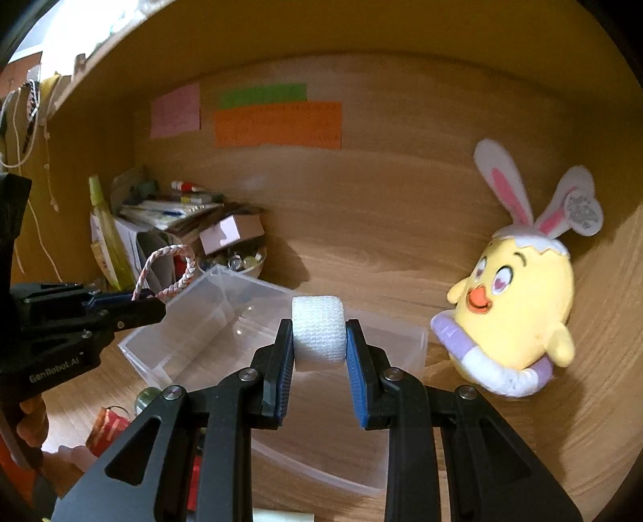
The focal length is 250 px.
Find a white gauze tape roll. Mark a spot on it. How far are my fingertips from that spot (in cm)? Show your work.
Where the fingertips would meet: pixel (319, 335), depth ≈ 12.9 cm
White gauze tape roll: pixel (318, 318), depth ≈ 11.2 cm
Forward = object depth − fingertip depth = 11.2 − 12.9 = -1.7 cm
Right of the fingertips ≈ -0.1 cm
Down from the fingertips ≈ -1.3 cm
Distance = √(forward² + right² + down²) = √((-1.7)² + (-0.1)² + (-1.3)²) = 2.1 cm
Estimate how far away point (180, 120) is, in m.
0.335
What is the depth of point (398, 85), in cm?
22.3
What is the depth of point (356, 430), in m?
0.200
